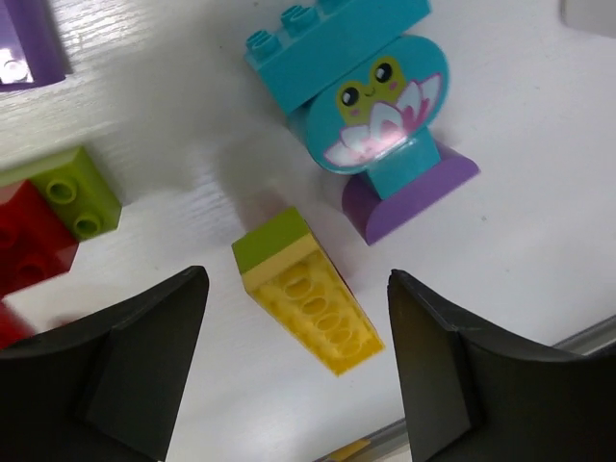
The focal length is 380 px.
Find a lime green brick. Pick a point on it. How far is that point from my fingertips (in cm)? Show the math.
Where the fingertips would meet: pixel (292, 276), depth ≈ 14.9 cm
Lime green brick: pixel (64, 177), depth ≈ 13.7 cm
Ahead = object depth - fingertip depth = 13.7 - 14.9 = -1.2 cm
Right of the fingertips ≈ -8.3 cm
Down from the fingertips ≈ -3.7 cm
Distance = √(ahead² + right² + down²) = √((-1.2)² + (-8.3)² + (-3.7)²) = 9.2 cm
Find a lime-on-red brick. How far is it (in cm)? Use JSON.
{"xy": [37, 245], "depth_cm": 12.8}
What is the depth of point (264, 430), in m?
0.295
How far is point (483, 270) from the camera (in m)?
0.268
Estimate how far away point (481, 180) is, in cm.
22.3
